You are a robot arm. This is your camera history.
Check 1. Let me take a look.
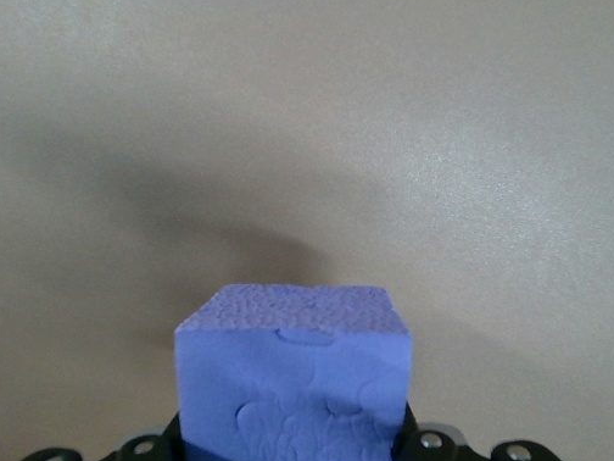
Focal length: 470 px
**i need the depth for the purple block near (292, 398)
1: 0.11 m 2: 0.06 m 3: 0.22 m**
1

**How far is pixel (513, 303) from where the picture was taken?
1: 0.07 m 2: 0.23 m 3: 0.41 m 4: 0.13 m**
2

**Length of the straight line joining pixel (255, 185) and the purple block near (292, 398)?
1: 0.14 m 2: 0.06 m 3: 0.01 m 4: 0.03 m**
1

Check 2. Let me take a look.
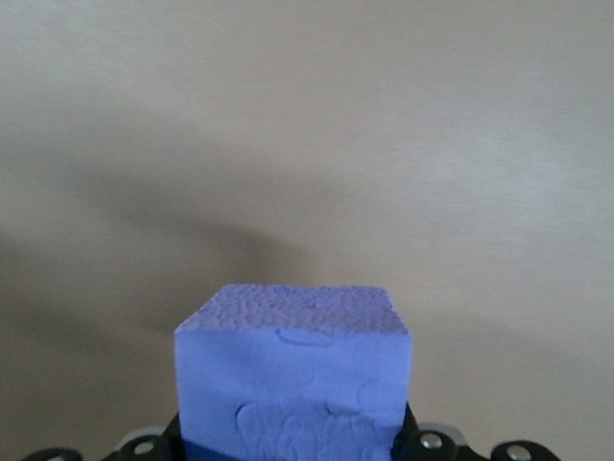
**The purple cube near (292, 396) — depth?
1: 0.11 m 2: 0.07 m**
1

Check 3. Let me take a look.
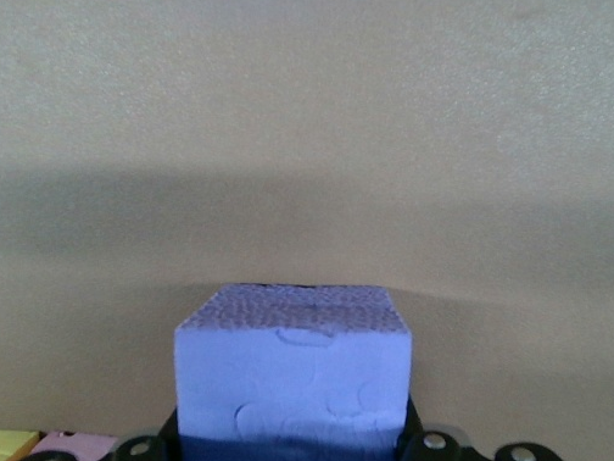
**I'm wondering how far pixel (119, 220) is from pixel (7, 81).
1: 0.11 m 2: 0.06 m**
2

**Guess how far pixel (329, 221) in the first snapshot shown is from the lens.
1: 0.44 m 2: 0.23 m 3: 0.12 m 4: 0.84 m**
2

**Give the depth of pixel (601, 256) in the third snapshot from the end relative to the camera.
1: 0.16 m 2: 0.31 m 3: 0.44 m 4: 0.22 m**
4

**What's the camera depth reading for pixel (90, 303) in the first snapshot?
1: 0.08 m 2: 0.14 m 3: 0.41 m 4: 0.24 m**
4

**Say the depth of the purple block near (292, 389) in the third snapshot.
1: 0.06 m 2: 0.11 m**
2

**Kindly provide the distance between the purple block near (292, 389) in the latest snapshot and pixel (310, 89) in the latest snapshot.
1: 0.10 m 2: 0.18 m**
1

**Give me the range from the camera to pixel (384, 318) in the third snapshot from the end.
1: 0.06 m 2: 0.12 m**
2

